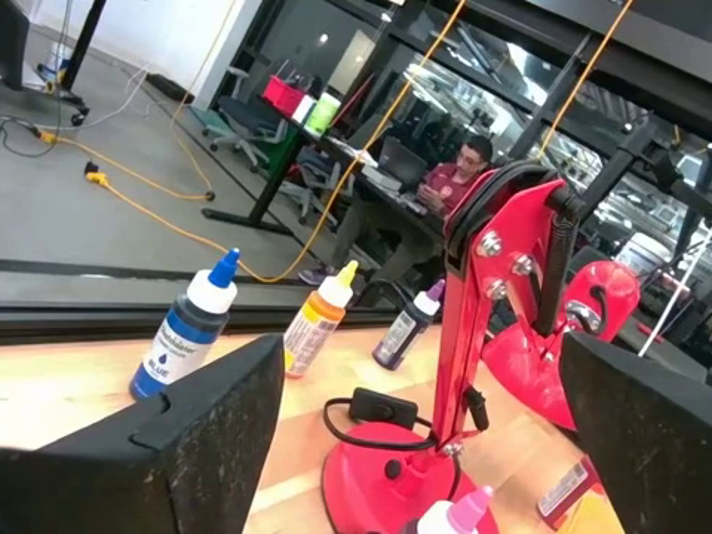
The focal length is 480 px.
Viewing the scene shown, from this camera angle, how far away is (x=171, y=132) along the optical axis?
3713 millimetres

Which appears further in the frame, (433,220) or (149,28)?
(149,28)

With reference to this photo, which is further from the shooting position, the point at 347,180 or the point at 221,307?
the point at 347,180

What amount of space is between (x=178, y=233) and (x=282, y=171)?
2.217 ft

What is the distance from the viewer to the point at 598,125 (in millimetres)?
2878

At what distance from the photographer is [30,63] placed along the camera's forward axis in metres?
2.754

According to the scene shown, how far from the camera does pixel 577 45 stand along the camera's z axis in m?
2.443

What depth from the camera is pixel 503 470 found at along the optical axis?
51.0 cm

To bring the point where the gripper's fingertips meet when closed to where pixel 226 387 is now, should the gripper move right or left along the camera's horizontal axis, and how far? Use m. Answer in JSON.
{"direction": "left", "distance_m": 0.034}

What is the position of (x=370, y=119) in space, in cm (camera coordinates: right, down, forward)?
(9.7, -97.4, 317.8)

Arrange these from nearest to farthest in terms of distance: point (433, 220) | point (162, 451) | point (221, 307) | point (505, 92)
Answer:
point (162, 451) → point (221, 307) → point (433, 220) → point (505, 92)

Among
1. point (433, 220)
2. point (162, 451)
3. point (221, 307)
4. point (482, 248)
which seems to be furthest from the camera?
point (433, 220)

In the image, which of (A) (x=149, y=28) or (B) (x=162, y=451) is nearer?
(B) (x=162, y=451)

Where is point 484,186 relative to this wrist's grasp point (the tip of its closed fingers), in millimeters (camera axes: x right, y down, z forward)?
(29, -47, 49)

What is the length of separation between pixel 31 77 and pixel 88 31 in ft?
1.365

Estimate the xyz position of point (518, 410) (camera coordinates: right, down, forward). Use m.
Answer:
(0.238, 0.210, 0.692)

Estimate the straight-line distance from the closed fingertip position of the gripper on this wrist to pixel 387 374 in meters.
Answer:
0.457

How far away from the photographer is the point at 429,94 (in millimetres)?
3317

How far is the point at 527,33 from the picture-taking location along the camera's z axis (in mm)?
2564

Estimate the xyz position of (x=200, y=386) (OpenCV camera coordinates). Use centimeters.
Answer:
(-2.5, 1.9, 7.8)

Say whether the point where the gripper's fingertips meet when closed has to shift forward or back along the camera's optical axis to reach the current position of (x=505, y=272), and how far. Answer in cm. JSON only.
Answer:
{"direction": "forward", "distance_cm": 8.1}

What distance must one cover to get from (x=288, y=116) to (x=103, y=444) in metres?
2.473

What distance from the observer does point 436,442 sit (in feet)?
1.054

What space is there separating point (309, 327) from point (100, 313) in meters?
0.161

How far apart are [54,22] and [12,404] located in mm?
3690

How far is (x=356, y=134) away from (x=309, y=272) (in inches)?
34.73

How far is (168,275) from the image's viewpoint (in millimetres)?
2139
